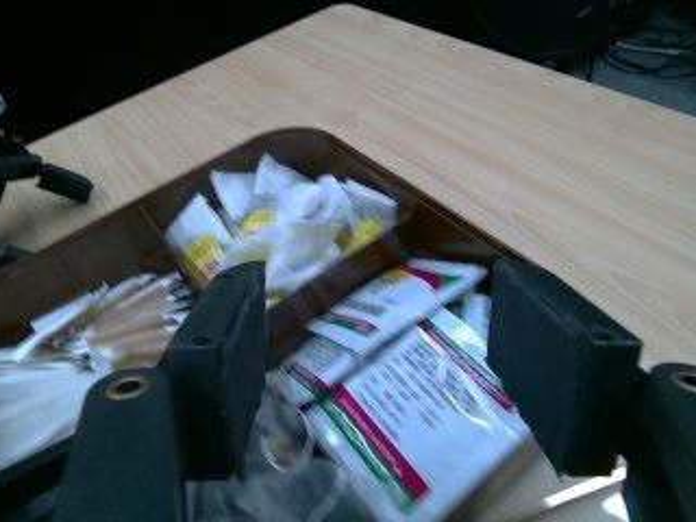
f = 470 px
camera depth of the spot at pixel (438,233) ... 266 mm
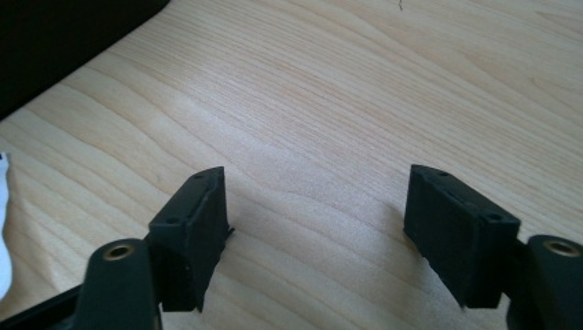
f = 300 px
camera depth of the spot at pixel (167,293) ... 64 mm
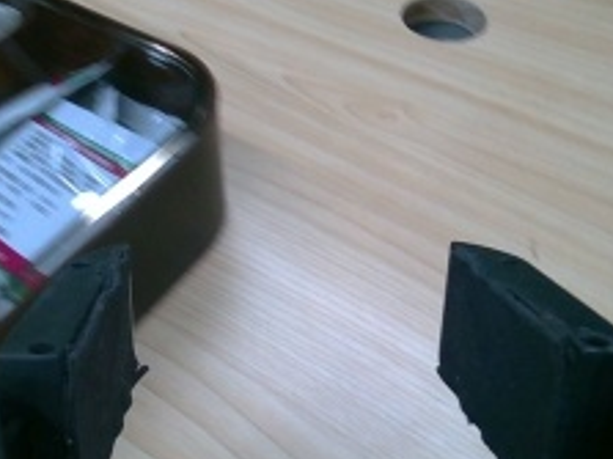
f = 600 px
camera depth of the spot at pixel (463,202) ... 280 mm
